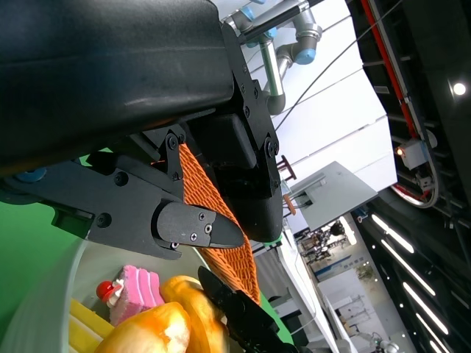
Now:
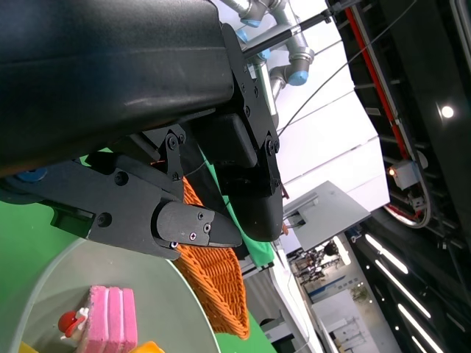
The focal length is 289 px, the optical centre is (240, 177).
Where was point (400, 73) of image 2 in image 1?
[411, 50]
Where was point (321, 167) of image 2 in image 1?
[329, 147]
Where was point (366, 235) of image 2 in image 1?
[373, 215]
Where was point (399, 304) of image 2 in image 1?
[404, 283]
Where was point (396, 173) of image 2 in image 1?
[404, 152]
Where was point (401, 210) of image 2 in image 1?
[408, 190]
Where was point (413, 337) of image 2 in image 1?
[417, 314]
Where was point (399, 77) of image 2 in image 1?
[409, 53]
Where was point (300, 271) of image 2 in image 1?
[306, 251]
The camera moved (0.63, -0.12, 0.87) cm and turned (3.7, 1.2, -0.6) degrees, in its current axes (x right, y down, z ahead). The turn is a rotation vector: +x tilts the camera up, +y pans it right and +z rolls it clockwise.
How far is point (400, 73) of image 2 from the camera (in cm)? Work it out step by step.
In image 1: (411, 50)
Lens distortion: small
Corrected for the turn = (411, 50) rotated by (-3.7, -1.2, 0.6) degrees = (400, 75)
Parallax in y = 75 − 73 = 2 px, too small to triangulate
Estimated depth ≈ 379.0 cm
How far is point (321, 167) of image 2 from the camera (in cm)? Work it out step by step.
In image 1: (329, 147)
Lens distortion: small
Corrected for the turn = (329, 147) rotated by (-3.7, -1.2, 0.6) degrees = (322, 167)
Parallax in x = 322 − 321 = 1 px, too small to triangulate
Estimated depth ≈ 202.4 cm
